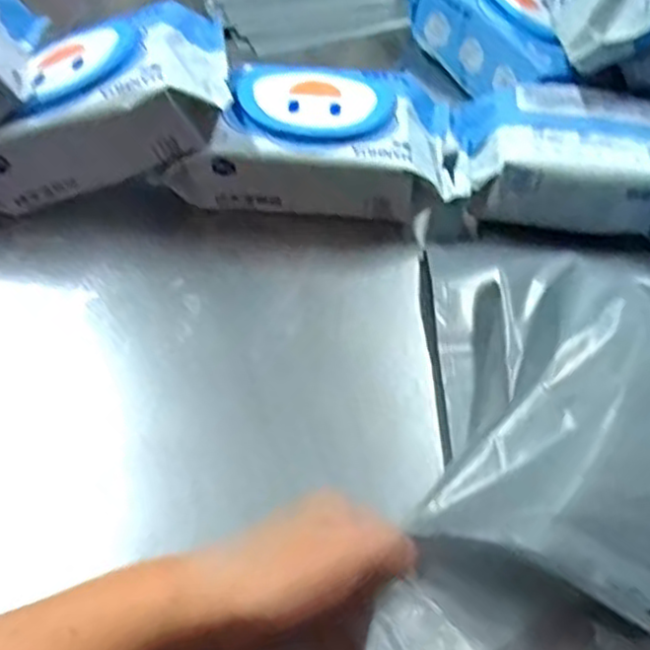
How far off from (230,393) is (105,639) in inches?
7.33

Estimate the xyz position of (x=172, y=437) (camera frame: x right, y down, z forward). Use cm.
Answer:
(-9.5, 7.0, 47.0)

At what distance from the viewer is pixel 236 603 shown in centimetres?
33.0

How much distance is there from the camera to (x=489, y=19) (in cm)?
60.7

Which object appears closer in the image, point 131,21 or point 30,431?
point 30,431

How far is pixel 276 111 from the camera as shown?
20.29 inches

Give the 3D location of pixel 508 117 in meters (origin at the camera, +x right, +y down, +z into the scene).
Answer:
(0.132, -0.149, 0.527)

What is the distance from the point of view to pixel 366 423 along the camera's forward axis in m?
0.473

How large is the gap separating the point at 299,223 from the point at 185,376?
15.0 cm

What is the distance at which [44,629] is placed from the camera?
31.8 centimetres

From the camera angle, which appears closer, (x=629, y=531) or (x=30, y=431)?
(x=629, y=531)

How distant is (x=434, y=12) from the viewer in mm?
639

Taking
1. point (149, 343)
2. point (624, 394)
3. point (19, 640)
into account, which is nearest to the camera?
point (19, 640)

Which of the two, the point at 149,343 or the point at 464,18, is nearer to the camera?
the point at 149,343

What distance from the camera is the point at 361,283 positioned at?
52.0 centimetres

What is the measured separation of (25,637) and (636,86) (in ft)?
1.753

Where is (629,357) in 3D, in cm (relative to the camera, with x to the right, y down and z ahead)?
(16.6, 1.8, 40.2)

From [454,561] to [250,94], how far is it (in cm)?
33.9

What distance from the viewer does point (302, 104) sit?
519 mm

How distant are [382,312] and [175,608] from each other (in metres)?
0.245

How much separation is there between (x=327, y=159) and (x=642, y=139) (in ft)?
0.733

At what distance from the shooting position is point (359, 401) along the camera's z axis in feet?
1.568

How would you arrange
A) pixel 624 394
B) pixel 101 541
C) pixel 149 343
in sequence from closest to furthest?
pixel 624 394 → pixel 101 541 → pixel 149 343
